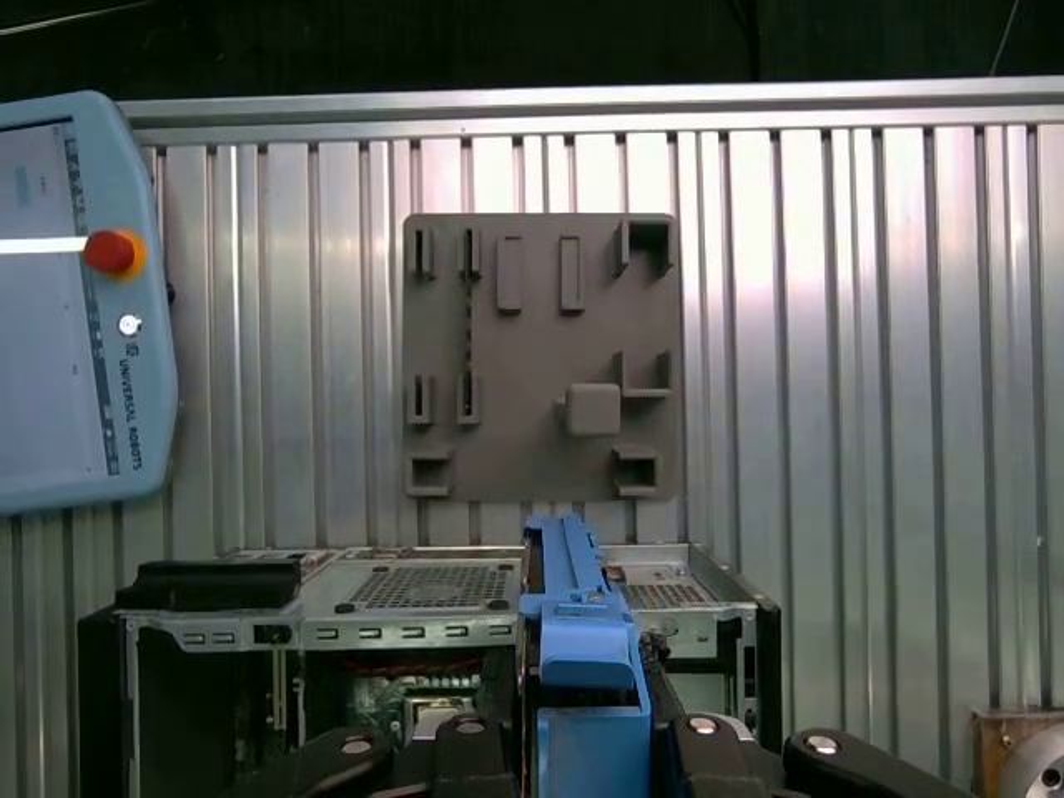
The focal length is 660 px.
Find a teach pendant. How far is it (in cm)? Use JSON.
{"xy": [65, 300], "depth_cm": 47.0}
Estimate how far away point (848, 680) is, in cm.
50.3
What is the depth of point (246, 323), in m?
0.505
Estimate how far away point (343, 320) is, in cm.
50.4
